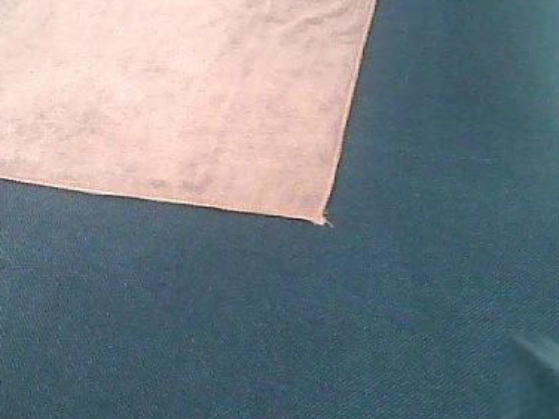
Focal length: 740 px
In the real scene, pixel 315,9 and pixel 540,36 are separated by 167 millimetres, point to point.
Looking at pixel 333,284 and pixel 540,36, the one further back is pixel 540,36.
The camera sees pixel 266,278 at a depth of 426 millimetres.
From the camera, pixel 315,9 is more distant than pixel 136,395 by 204 millimetres.
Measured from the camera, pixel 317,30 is 569 millimetres away.
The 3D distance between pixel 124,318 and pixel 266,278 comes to 83 millimetres.
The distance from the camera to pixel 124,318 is 411 millimetres.
